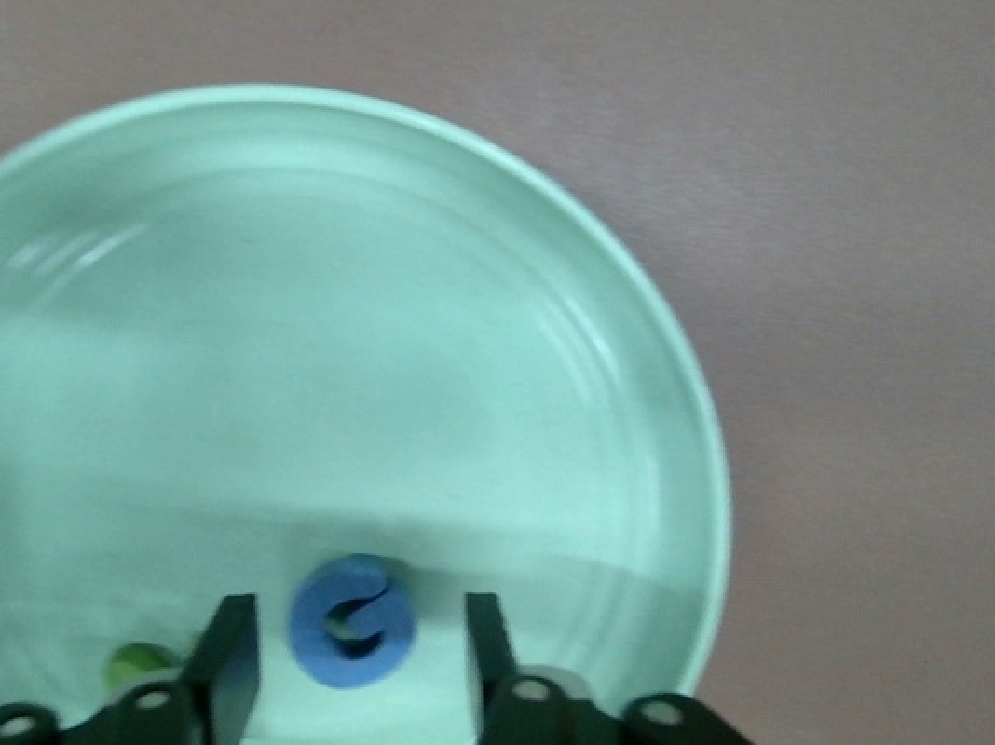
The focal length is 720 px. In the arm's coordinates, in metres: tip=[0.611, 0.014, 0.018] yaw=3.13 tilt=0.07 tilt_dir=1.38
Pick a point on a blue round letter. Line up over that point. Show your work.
Blue round letter: pixel (354, 623)
Spot straight below the gripper: (363, 601)
Error right in the image ≈ -0.002 m
Error up in the image ≈ -0.006 m
Image right, in the arm's axes = (cos(yaw), sin(yaw)) = (cos(3.13), sin(3.13)) = (-1.000, 0.012)
Image up, in the arm's axes = (-sin(yaw), cos(yaw)) = (-0.012, -1.000)
Move = error right × image right + error up × image up = -0.002 × (-1.000, 0.012) + (-0.006) × (-0.012, -1.000) = (0.002, 0.006) m
New position = tip + move = (0.611, 0.014) + (0.002, 0.006) = (0.613, 0.020) m
Distance to move = √(0.002² + 0.006²) = 0.006 m
Lined up to begin with (within 0.02 m)? 0.006 < 0.02, so yes
